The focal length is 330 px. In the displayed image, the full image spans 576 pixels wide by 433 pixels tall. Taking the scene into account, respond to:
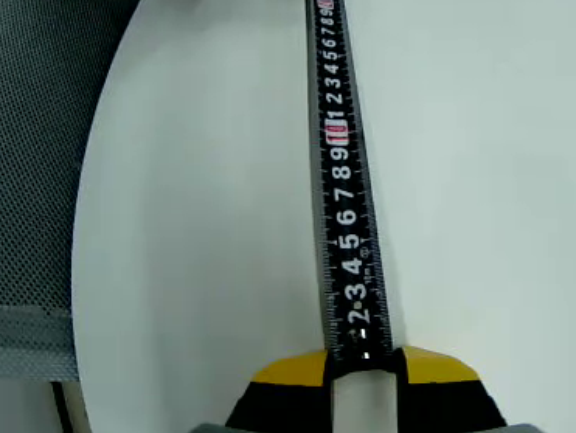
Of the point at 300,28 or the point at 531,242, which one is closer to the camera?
the point at 531,242

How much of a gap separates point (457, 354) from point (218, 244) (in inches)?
4.74

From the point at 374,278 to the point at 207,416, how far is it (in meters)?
0.109

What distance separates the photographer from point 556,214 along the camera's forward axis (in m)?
0.118

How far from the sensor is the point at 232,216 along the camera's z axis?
160mm

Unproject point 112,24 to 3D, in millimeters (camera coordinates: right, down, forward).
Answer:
(-184, -175, 247)

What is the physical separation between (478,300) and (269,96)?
148 millimetres

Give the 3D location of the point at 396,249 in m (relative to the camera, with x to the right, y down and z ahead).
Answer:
(0.046, 0.015, 0.136)

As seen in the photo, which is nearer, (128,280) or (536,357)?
(536,357)

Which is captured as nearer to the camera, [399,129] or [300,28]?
[399,129]

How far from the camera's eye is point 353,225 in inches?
5.12

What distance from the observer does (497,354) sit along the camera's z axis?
112 millimetres

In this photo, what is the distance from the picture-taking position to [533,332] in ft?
0.358

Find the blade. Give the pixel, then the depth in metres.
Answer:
(339, 171), 0.141 metres

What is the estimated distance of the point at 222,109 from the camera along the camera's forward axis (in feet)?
0.591

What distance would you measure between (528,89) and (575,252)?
95mm

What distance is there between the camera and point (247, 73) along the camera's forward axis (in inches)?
7.21

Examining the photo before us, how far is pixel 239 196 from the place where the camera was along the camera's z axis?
0.162 meters
